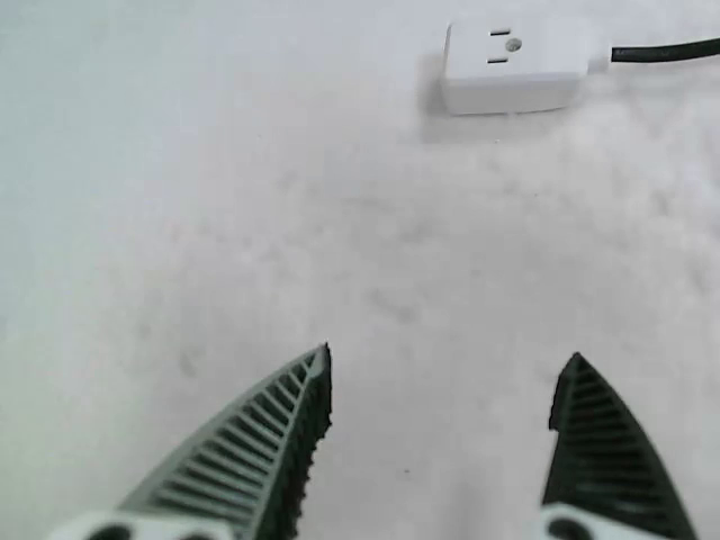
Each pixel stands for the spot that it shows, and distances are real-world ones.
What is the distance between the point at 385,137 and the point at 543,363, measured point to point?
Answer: roughly 10.6 cm
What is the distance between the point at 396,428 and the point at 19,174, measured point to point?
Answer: roughly 23.9 cm
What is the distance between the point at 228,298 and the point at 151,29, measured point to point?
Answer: roughly 17.0 cm
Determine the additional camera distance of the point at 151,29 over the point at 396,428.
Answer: Roughly 10.9 cm farther from the camera.
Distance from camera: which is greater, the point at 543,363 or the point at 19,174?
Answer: The point at 19,174 is more distant.
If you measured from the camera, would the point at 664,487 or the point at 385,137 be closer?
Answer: the point at 664,487
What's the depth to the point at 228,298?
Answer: Looks like 20.3 cm.
